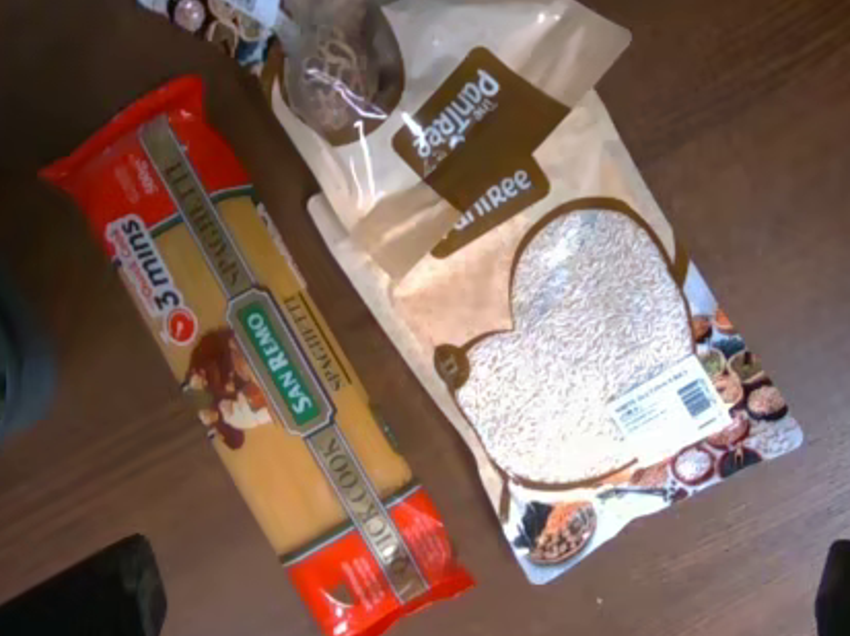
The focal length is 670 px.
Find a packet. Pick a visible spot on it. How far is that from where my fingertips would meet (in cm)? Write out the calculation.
Where the fingertips would meet: pixel (490, 573), depth ≈ 9.5 cm
Packet: pixel (153, 175), depth ≈ 34.2 cm
Forward = object depth - fingertip depth = 34.2 - 9.5 = 24.7 cm
Right of the fingertips ≈ -17.4 cm
Down from the fingertips ≈ -11.3 cm
Distance = sqrt(forward^2 + right^2 + down^2) = sqrt(24.7^2 + (-17.4)^2 + (-11.3)^2) = 32.3 cm
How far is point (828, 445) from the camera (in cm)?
33.8
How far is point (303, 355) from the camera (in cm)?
34.4
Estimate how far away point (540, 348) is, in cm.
33.3
